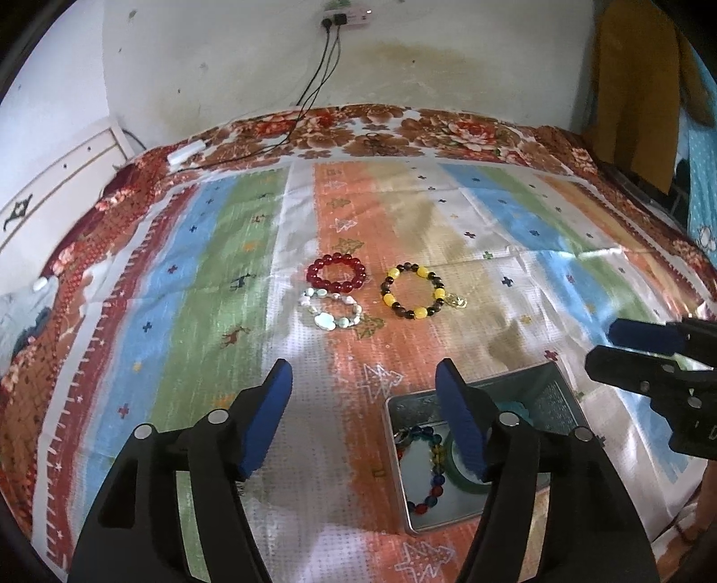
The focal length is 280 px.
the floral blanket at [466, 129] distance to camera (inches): 31.1
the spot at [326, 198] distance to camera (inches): 19.0
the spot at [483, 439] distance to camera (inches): 2.7
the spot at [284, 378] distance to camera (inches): 4.1
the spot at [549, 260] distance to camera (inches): 14.1
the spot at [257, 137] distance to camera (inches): 29.6
